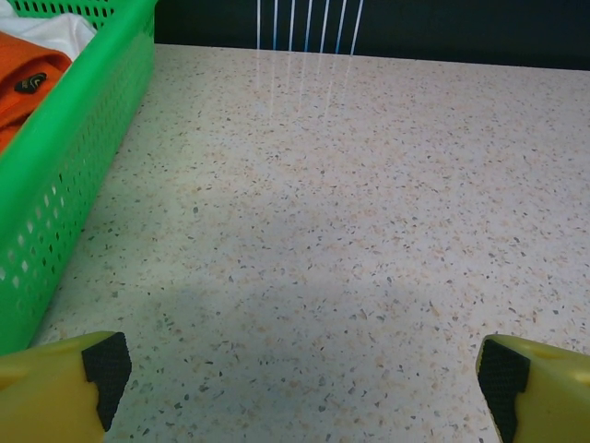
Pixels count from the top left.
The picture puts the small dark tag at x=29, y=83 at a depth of 198 mm.
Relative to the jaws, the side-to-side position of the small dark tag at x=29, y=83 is 152 mm left.
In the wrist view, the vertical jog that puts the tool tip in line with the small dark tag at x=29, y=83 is 51 mm up.
